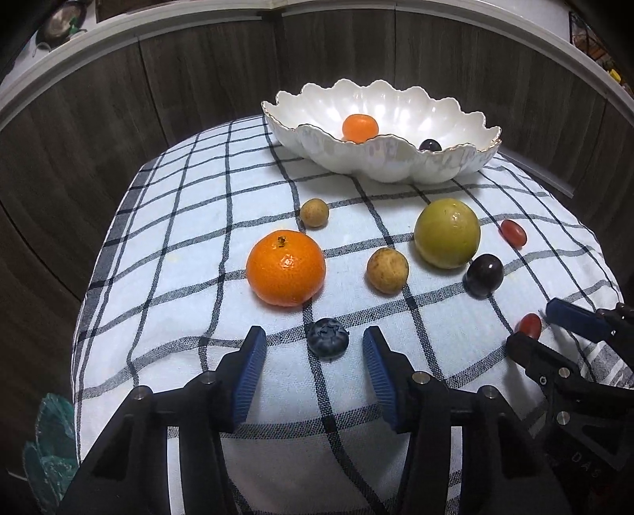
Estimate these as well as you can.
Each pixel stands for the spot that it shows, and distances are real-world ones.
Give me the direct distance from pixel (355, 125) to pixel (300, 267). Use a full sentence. distance from pixel (355, 125) to pixel (300, 267) is roughly 0.215 m
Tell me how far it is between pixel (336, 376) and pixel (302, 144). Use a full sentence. The segment joining pixel (336, 376) and pixel (302, 144) has a length of 0.178 m.
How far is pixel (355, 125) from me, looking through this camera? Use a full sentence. Pixel (355, 125) lies at roughly 0.249 m from the camera.
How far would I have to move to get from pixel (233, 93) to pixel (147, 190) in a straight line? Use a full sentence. The direct distance between pixel (233, 93) and pixel (147, 190) works out to 0.476 m.
